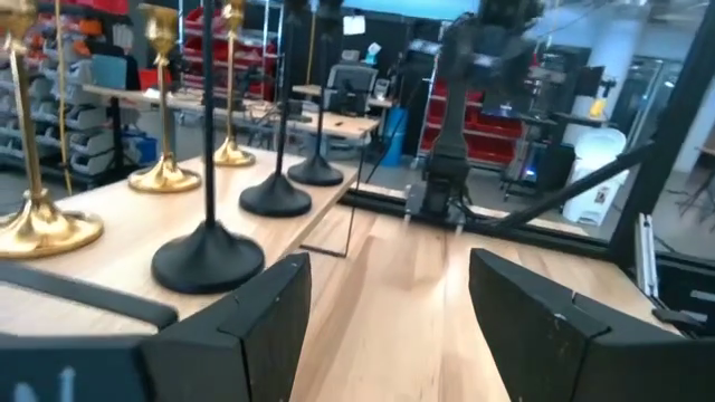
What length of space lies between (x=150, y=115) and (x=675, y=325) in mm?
3631

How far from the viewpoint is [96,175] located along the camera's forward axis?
2.560 meters

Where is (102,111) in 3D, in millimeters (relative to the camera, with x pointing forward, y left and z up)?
(2503, 1805, 651)

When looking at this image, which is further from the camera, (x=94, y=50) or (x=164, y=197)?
(x=94, y=50)

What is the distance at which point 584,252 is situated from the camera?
707mm

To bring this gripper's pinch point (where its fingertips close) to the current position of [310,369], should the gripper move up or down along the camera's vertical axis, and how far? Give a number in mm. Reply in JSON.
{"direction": "down", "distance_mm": 142}

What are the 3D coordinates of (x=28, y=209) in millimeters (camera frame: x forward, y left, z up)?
(228, 212, -3)

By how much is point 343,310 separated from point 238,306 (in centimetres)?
39.0

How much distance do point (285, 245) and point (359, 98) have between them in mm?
2623

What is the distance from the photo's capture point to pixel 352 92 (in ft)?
8.854

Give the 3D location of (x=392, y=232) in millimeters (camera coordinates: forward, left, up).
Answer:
(686, -61, -54)

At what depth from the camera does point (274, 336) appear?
0.237ft

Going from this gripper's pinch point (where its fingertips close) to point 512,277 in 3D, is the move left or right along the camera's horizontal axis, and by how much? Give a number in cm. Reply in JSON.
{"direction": "right", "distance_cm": 2.4}

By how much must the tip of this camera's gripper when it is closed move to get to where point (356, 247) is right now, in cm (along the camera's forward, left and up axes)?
(49.6, 1.6, -5.3)

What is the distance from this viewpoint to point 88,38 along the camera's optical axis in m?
2.252

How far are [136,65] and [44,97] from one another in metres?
0.759

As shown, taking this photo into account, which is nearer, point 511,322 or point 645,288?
point 511,322

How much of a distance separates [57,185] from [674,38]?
5.891 metres

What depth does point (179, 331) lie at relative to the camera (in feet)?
0.200

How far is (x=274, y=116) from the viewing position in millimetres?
2079

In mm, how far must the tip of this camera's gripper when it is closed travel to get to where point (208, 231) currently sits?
154

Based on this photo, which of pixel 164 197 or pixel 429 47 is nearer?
pixel 164 197

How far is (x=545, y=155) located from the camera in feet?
12.175

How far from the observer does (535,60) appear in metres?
0.397

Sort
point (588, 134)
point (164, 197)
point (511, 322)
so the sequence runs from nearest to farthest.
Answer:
point (511, 322) < point (164, 197) < point (588, 134)

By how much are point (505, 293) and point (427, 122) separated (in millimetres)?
4512

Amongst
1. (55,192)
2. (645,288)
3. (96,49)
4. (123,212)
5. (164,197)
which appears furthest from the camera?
(55,192)
